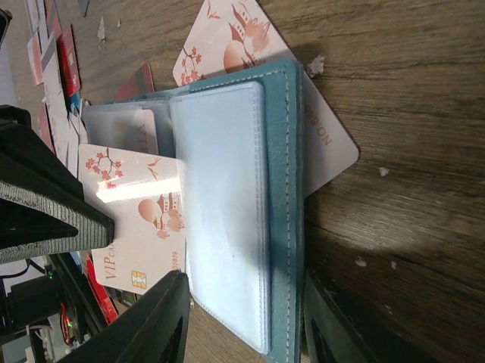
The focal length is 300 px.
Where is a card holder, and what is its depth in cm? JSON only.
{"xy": [217, 122], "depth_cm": 10.3}
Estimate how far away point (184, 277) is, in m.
0.09
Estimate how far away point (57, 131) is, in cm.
32.1
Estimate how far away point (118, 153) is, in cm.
13.5
